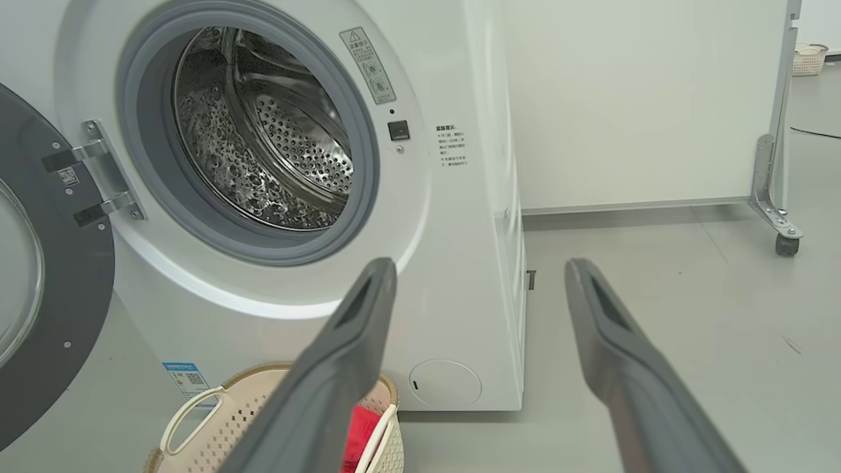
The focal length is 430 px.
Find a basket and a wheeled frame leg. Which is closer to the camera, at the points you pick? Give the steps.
Basket: pixel (179, 469), depth ≈ 57.4 cm
Wheeled frame leg: pixel (787, 242), depth ≈ 95.7 cm
Comparison: 57.4 < 95.7
Closer: basket
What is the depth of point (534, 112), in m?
1.047
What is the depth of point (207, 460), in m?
0.617
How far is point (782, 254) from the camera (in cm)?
97.7
